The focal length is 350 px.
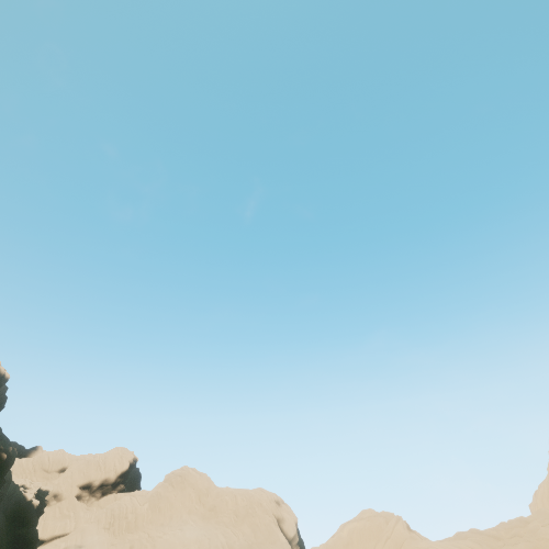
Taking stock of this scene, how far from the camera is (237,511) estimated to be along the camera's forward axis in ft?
266

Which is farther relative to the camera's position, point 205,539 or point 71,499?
point 71,499

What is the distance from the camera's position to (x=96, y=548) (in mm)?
77099

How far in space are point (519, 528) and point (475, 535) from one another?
114 inches

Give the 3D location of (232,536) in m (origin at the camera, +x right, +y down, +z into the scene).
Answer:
(-7.17, 49.82, 74.50)

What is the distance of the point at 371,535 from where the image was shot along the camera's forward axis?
82.0ft

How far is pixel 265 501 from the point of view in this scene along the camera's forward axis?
83889mm

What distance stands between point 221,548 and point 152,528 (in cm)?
1861

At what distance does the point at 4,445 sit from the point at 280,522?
2358 inches

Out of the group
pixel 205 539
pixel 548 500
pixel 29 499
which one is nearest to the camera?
pixel 548 500

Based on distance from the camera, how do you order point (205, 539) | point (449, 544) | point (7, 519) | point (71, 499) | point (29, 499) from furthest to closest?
point (71, 499) → point (205, 539) → point (29, 499) → point (7, 519) → point (449, 544)

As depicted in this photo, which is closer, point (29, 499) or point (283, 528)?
point (29, 499)

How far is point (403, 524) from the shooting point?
23.0 m

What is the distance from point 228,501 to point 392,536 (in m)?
71.2

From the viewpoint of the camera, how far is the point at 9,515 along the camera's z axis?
52.8 meters

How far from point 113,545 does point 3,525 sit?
34.7 meters

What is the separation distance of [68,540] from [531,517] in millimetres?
84143

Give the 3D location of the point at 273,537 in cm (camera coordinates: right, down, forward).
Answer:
(91, 5057, 7450)

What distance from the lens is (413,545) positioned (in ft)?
69.1

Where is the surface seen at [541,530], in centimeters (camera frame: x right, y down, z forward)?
(1601, 1490, 2087)

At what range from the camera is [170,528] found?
81296 mm

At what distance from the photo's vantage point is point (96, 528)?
8053 cm

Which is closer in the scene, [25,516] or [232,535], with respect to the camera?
[25,516]
